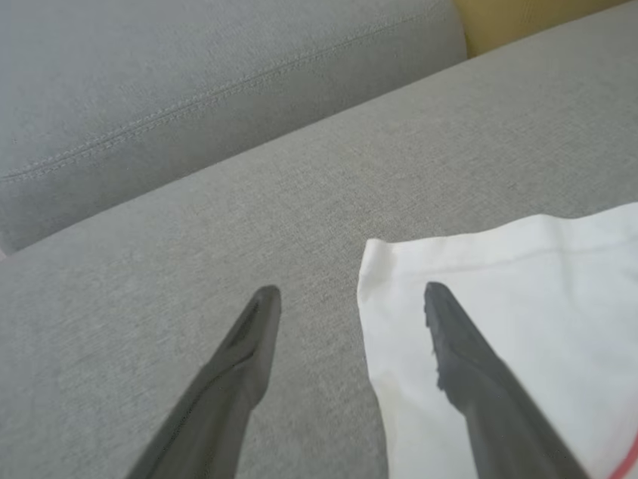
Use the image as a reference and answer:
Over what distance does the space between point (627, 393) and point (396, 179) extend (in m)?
0.139

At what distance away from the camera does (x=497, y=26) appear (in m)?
0.455

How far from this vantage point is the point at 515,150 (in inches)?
7.92

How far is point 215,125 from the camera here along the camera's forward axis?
0.355 meters

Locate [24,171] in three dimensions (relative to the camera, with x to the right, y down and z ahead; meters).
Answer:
(-0.243, -0.056, 0.322)

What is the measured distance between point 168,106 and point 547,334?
13.42 inches

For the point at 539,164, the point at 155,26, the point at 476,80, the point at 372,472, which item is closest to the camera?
the point at 372,472

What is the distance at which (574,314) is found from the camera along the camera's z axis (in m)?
0.136

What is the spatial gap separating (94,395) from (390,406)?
0.396 ft

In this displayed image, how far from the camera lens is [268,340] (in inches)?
3.53

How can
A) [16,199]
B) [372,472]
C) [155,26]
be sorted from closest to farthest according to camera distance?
[372,472] < [16,199] < [155,26]

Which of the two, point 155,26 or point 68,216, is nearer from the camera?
point 68,216

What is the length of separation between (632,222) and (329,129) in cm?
18.1

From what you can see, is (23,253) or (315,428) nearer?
(315,428)

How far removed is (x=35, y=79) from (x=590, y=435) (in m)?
0.473

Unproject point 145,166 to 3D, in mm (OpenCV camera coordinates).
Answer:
(-153, -64, 343)

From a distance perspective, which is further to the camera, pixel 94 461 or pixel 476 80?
pixel 476 80

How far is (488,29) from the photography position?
46.5cm

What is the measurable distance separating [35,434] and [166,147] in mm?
255

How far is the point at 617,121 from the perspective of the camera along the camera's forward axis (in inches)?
8.07

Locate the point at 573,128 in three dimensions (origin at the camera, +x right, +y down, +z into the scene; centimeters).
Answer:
(14.8, -6.5, 20.6)

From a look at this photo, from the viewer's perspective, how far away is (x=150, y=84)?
34.4cm

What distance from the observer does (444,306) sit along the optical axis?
0.090 m
